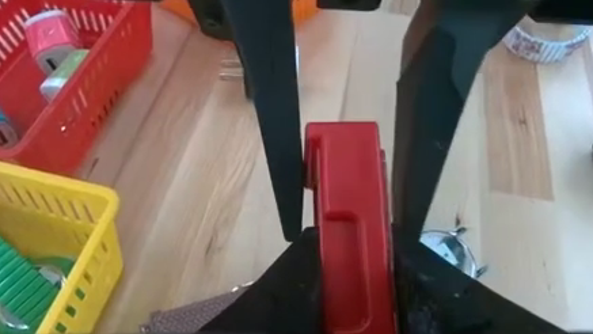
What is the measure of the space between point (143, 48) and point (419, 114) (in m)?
0.244

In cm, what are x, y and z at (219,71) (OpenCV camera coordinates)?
(-5.4, -6.7, 30.9)

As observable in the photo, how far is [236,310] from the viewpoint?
2.57 inches

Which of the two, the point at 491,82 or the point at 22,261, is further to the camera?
the point at 491,82

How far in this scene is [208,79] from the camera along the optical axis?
11.99 inches

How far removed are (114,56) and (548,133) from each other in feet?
0.899

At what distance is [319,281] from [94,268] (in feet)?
0.472

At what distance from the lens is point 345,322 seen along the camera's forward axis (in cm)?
7.8

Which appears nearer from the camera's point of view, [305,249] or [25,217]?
[305,249]

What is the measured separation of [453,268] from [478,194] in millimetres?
190

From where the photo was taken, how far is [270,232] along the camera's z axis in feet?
0.786

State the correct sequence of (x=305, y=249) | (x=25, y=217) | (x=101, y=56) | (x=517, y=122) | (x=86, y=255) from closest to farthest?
(x=305, y=249) → (x=86, y=255) → (x=25, y=217) → (x=101, y=56) → (x=517, y=122)

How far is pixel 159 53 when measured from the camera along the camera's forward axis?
1.046ft

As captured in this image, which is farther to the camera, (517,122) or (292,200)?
(517,122)

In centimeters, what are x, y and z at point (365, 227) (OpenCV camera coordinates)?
(1.3, 1.2, 8.5)

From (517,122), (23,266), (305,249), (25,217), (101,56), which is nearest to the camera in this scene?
(305,249)

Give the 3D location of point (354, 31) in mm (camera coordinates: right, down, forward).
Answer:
(44, -102, 333)

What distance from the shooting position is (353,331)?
7.7cm

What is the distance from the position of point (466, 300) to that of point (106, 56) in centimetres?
24.0

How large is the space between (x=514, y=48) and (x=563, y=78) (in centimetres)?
4.0

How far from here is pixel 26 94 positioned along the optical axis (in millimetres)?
292

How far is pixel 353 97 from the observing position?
11.64 inches

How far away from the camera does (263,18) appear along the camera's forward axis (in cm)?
10.0
